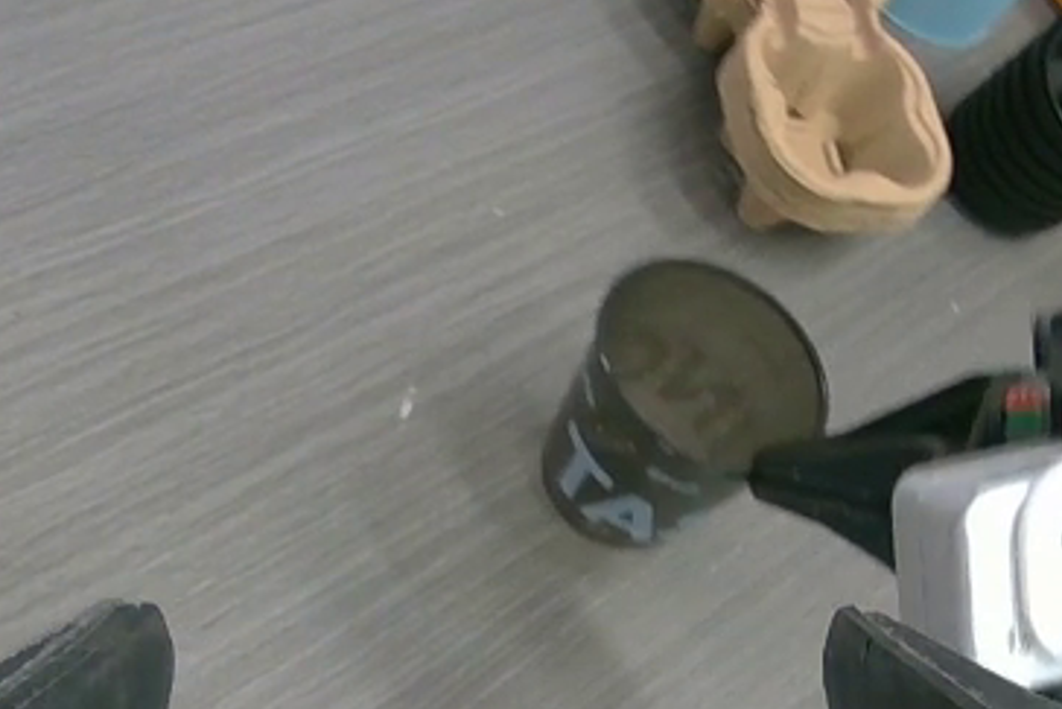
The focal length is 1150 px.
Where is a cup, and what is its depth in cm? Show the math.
Location: (701, 377)
Edges: (543, 480), (783, 309)
Apparent size = sqrt((783 - 543)**2 + (480 - 309)**2) = 295 px
True size ~ 10.8 cm
Distance = focal length * true size / apparent size = 1150 * 10.8 / 295 = 42.1 cm
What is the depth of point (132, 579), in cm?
40.8
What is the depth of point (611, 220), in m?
0.54
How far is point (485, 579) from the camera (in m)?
0.46
